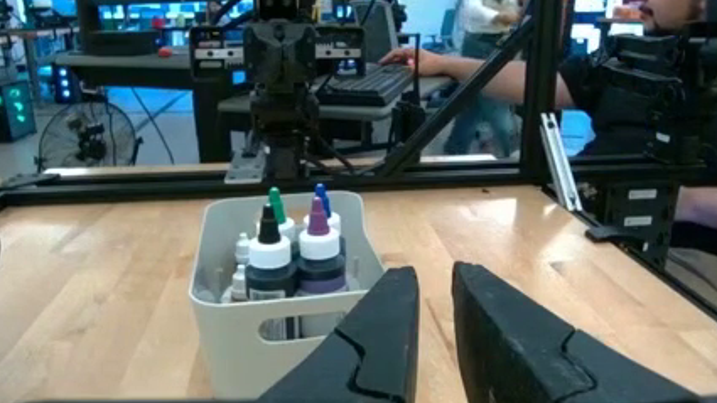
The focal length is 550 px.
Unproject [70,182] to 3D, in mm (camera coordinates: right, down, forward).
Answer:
(-411, -27, 791)

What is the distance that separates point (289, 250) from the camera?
0.378m

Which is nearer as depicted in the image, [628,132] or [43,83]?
[628,132]

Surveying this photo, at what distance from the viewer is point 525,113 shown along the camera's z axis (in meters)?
0.800

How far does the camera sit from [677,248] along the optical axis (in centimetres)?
87.6

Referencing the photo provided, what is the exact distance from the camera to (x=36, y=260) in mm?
587

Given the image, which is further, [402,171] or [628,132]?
[628,132]

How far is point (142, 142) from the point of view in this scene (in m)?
3.412

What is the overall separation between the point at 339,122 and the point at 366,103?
6.9 centimetres

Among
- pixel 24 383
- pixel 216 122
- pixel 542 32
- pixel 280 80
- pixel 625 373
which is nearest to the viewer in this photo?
pixel 625 373

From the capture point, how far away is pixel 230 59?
1.981 ft

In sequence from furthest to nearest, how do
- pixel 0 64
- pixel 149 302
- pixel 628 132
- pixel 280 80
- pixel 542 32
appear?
1. pixel 0 64
2. pixel 628 132
3. pixel 542 32
4. pixel 280 80
5. pixel 149 302

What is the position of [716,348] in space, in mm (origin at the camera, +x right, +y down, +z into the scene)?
(283, 116, 423)

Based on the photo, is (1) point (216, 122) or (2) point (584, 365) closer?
(2) point (584, 365)

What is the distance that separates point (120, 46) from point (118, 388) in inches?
41.27

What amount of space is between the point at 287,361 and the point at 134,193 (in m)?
0.509

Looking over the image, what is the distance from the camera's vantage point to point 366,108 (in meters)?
1.045

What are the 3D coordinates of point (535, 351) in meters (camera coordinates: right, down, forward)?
(0.023, 0.019, 0.069)

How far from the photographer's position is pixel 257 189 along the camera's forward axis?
780 mm

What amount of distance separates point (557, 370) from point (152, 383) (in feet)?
1.274

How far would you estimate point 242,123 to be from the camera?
3.673ft

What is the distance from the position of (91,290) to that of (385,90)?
2.343 feet

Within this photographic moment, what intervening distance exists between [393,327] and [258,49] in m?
0.501
